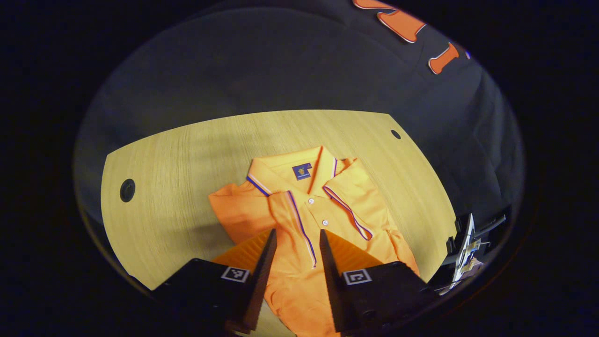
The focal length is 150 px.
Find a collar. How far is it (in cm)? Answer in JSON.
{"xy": [267, 180], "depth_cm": 25.6}
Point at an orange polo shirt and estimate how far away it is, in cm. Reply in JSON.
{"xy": [309, 192], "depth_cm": 27.0}
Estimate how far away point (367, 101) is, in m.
0.435
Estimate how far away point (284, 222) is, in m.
0.226
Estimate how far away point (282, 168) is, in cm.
28.3
